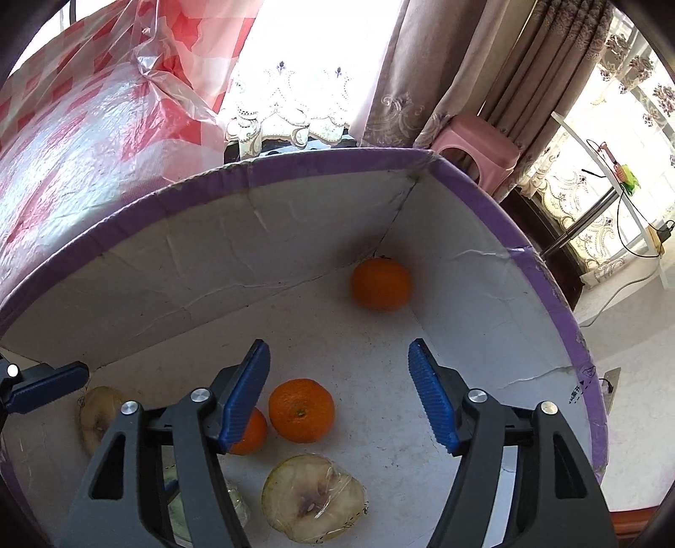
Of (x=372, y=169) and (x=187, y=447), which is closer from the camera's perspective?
(x=187, y=447)

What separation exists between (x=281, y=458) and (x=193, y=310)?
11.8 cm

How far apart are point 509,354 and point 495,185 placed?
0.843m

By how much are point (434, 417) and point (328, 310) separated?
0.427 feet

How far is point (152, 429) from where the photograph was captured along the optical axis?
5.7cm

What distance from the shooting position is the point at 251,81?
0.651 m

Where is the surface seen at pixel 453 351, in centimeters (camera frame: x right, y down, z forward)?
(8.9, 5.6, 18.3)

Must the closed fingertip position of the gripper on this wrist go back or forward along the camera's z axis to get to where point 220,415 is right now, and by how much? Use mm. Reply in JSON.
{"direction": "back", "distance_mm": 61}

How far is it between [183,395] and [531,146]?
4.625 ft

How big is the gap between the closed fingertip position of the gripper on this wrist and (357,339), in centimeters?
6.4

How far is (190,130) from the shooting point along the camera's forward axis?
11.4 centimetres

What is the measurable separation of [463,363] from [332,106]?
99.1 cm

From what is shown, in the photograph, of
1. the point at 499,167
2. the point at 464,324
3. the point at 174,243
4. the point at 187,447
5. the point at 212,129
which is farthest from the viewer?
the point at 499,167

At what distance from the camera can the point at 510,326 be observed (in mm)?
135

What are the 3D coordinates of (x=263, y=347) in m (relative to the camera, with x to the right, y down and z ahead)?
(-0.034, 0.031, 0.111)

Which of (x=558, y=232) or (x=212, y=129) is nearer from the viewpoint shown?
(x=212, y=129)

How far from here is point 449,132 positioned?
737 millimetres

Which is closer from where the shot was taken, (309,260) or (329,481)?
(329,481)

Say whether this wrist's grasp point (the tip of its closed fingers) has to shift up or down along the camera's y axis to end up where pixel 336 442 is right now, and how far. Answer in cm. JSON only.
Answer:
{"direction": "down", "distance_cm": 7.7}

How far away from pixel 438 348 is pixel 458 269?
0.074 metres

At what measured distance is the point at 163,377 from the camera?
0.487 ft

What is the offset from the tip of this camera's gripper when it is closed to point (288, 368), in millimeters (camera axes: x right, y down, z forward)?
(-37, 26, 44)

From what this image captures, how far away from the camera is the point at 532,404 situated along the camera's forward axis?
12.7 centimetres

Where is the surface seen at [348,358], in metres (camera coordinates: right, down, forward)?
(0.007, 0.058, 0.184)

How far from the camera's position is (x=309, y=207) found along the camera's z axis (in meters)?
0.135

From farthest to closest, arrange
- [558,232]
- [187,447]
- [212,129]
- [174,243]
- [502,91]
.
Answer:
[558,232] > [502,91] > [212,129] > [174,243] > [187,447]

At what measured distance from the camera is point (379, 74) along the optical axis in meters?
0.671
